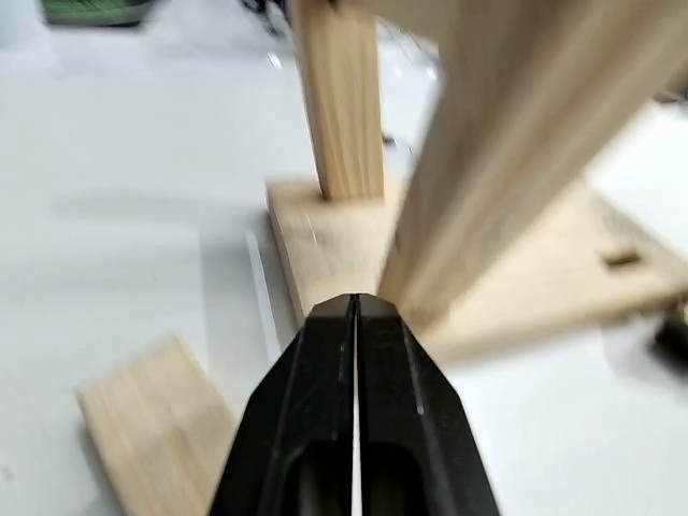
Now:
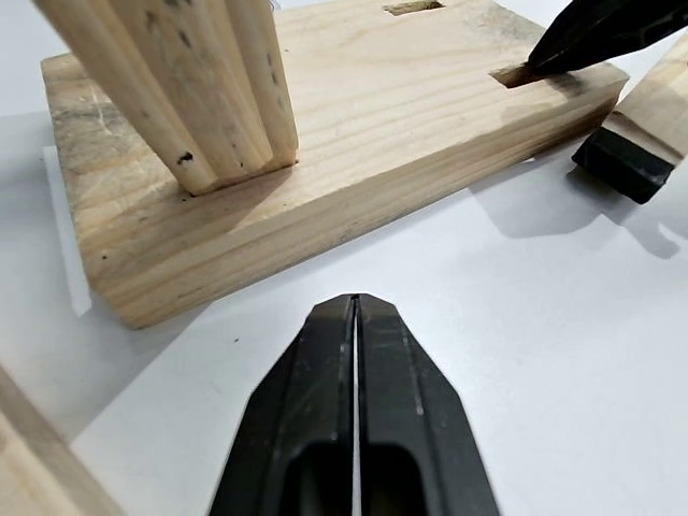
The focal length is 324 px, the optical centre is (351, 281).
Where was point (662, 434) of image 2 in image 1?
out of view
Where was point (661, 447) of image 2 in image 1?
out of view
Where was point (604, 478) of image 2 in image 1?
out of view
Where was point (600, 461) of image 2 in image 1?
out of view
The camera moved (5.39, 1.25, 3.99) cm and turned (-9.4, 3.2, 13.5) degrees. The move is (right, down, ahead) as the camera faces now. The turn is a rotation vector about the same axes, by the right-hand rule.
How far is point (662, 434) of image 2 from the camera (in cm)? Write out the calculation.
In image 1: out of view, so can't triangulate
Depth ≈ 10.1 cm
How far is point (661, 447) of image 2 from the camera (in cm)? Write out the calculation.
In image 1: out of view, so can't triangulate
Depth ≈ 9.9 cm
